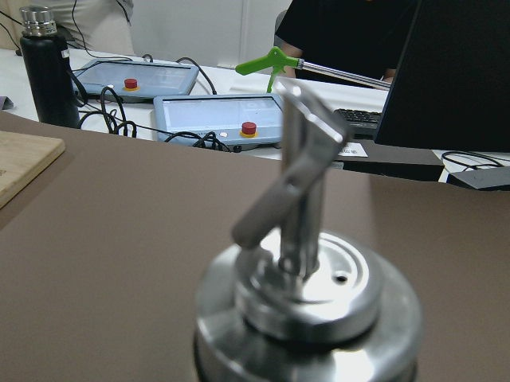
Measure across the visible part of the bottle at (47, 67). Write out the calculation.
True size ≈ 7.0 cm
Endpoints: (27, 73), (68, 62)
Apparent size = √((68 − 27)² + (73 − 62)²) = 42 px
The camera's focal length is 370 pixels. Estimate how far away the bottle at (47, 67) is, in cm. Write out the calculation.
Distance = focal length × true size ÷ apparent size = 370 × 7.0 ÷ 42 = 61.7 cm
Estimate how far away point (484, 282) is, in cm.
35.6
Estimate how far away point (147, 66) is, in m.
1.01
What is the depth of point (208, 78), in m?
0.98
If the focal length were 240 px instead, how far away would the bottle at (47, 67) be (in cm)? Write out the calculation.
Distance = focal length × true size ÷ apparent size = 240 × 7.0 ÷ 42 = 40.0 cm
